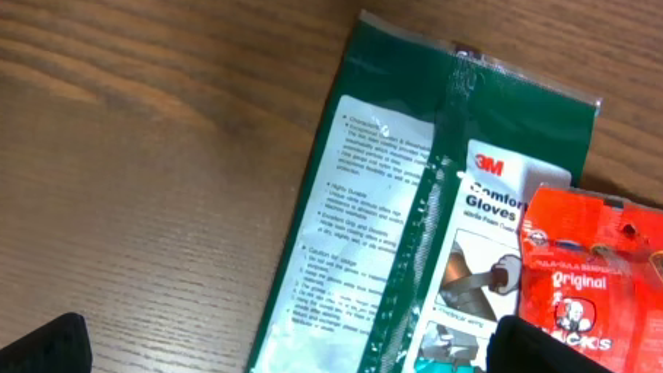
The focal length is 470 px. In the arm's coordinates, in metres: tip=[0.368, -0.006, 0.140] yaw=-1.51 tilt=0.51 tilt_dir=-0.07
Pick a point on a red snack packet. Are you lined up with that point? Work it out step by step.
Red snack packet: at (627, 262)
Going straight down, the gripper lands at: (257, 253)
Gap right in the picture ≈ 0.178 m
Gap up in the picture ≈ -0.001 m
Picture right, in the arm's axes = (cos(yaw), sin(yaw)) = (cos(-1.51), sin(-1.51)) = (0.061, -0.998)
Picture up, in the arm's axes = (-sin(yaw), cos(yaw)) = (0.998, 0.061)
Move = gap right × picture right + gap up × picture up = 0.178 × (0.061, -0.998) + (-0.001) × (0.998, 0.061) = (0.010, -0.178) m
Target = tip + move = (0.368, -0.006) + (0.010, -0.178) = (0.378, -0.184) m
Length of the move = √(0.010² + (-0.178)²) = 0.178 m
Lined up (within 0.02 m)? 0.178 ≥ 0.02, so no
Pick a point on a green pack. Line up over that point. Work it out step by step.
Green pack: at (446, 136)
Going straight down, the gripper lands at: (257, 253)
Gap right in the picture ≈ 0.096 m
Gap up in the picture ≈ 0.061 m
Picture right, in the arm's axes = (cos(yaw), sin(yaw)) = (cos(-1.51), sin(-1.51)) = (0.061, -0.998)
Picture up, in the arm's axes = (-sin(yaw), cos(yaw)) = (0.998, 0.061)
Move = gap right × picture right + gap up × picture up = 0.096 × (0.061, -0.998) + 0.061 × (0.998, 0.061) = (0.067, -0.092) m
Target = tip + move = (0.368, -0.006) + (0.067, -0.092) = (0.435, -0.098) m
Length of the move = √(0.067² + (-0.092)²) = 0.114 m
Lined up before moving (within 0.02 m)? 0.114 ≥ 0.02, so no
